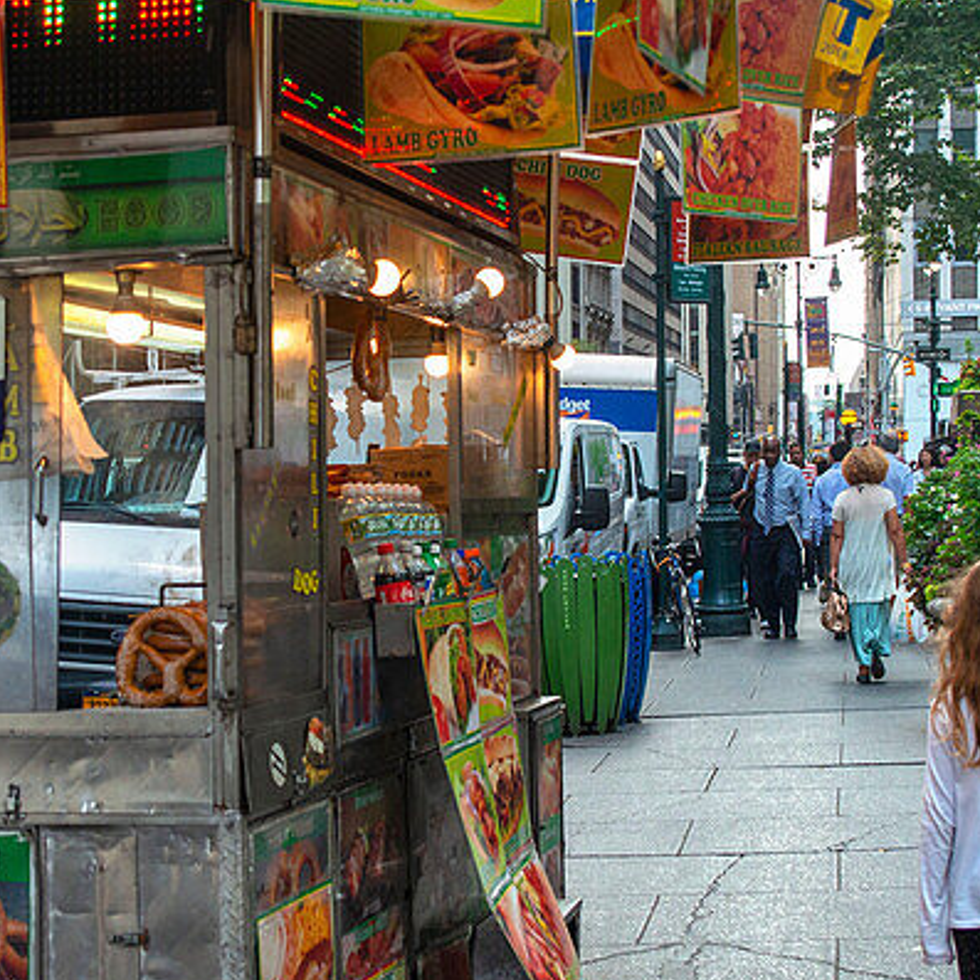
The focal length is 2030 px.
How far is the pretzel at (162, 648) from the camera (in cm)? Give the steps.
Opposite edges: (162, 605), (162, 706)
True size ≈ 23.9 cm
Apparent size = 706 − 605 = 101 px
Distance = focal length × true size ÷ apparent size = 2030 × 23.9 ÷ 101 = 480.4 cm
